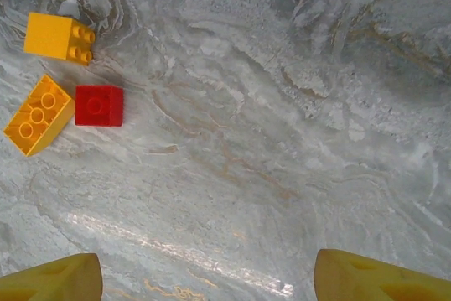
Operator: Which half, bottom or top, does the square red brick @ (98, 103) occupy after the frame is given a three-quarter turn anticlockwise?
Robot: Top
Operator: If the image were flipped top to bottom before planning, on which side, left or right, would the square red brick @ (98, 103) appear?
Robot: Left
